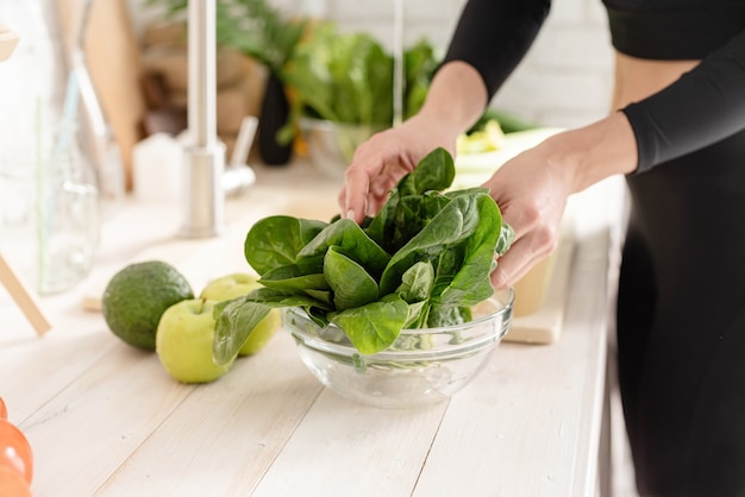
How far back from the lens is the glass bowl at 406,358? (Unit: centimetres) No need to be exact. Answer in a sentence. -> Relative to the camera, the glass bowl at 406,358 sits at a depth of 129 cm.
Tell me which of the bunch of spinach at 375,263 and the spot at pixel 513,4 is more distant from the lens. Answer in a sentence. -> Of the two, the bunch of spinach at 375,263 and the spot at pixel 513,4, the farther is the spot at pixel 513,4.
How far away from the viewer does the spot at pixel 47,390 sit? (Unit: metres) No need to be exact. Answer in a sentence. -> Relative to the camera, the spot at pixel 47,390 sits at a depth of 1.39 m.
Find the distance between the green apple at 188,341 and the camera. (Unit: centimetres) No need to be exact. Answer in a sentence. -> The estimated depth of the green apple at 188,341 from the camera is 136 cm.
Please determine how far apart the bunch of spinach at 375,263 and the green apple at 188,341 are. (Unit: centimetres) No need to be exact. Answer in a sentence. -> A straight line from the bunch of spinach at 375,263 to the green apple at 188,341 would be 20 cm long.
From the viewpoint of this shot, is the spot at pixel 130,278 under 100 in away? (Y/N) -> Y
